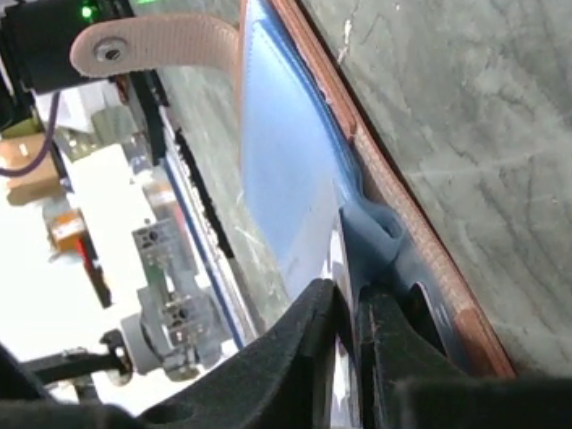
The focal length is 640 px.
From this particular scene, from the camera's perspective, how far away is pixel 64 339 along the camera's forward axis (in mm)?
2976

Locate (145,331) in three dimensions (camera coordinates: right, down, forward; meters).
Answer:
(-0.237, 0.200, 1.135)

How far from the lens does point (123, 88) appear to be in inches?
18.86

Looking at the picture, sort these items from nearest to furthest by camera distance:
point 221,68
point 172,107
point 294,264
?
point 294,264 < point 221,68 < point 172,107

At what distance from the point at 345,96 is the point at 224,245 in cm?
24.1

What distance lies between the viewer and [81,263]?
3.06m

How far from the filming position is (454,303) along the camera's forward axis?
11.7cm

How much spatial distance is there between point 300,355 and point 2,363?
13.6 centimetres

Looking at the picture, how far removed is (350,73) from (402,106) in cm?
2.1

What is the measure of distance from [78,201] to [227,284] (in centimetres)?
268.7

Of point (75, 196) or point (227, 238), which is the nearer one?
point (227, 238)

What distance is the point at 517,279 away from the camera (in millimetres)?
98

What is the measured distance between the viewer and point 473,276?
111mm

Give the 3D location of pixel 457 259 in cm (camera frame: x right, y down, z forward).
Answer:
(3.2, 0.8, 11.5)

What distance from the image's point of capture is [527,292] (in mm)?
97

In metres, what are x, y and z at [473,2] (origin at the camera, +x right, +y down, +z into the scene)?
(0.026, -0.030, 0.087)

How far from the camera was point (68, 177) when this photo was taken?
306.6 centimetres

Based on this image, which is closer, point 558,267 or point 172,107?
point 558,267

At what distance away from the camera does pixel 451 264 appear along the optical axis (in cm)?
11.8

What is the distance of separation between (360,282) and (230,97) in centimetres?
11.8

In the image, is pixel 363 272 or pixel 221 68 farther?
pixel 221 68

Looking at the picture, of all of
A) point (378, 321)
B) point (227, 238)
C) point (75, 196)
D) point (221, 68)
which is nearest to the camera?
point (378, 321)

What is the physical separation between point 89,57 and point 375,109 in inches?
4.75
